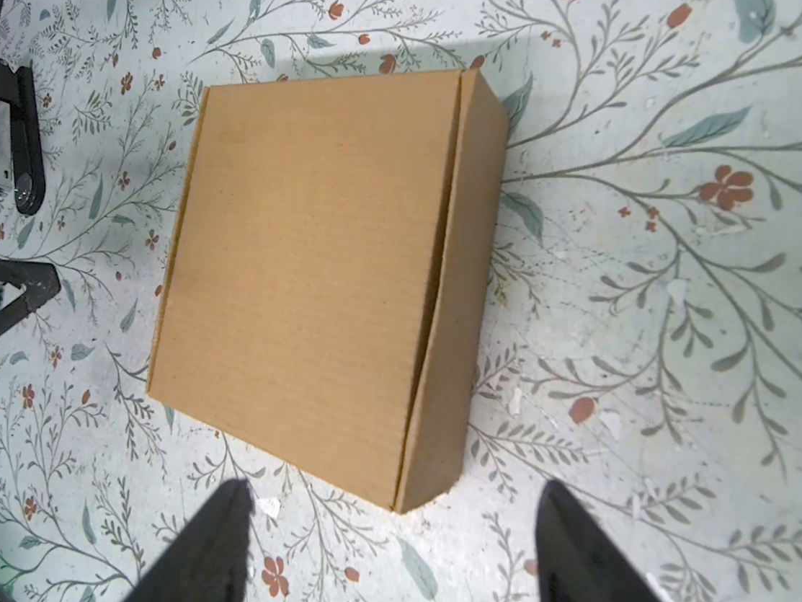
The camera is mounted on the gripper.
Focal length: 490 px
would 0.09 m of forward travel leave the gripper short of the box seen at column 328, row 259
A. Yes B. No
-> A.
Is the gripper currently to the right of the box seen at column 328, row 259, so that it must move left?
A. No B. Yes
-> B.
